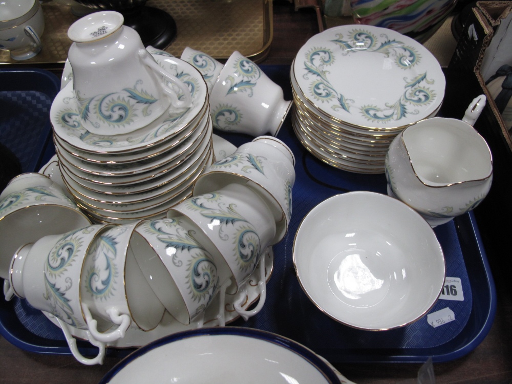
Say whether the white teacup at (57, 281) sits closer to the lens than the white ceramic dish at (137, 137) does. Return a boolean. true
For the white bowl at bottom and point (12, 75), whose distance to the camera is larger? point (12, 75)
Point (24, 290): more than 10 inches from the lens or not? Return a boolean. true
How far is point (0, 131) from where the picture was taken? 23.1 inches
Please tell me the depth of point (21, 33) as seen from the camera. 23.4 inches
